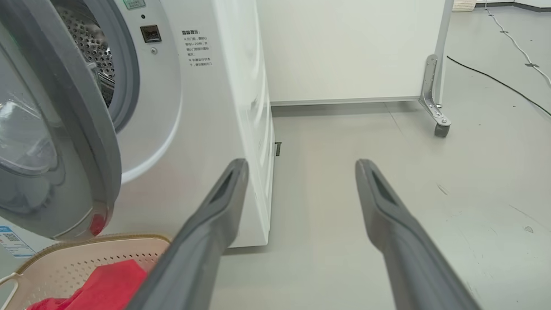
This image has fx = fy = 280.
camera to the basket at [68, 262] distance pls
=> 50.0 cm.
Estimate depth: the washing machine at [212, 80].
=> 35.8 cm.
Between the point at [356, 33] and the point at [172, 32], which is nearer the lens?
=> The point at [172, 32].
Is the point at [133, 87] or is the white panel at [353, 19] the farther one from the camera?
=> The white panel at [353, 19].
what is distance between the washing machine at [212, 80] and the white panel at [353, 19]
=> 64.1 cm.
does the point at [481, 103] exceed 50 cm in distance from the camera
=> Yep.
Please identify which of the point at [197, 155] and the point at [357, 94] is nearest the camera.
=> The point at [197, 155].
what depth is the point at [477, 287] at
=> 48.8 cm.
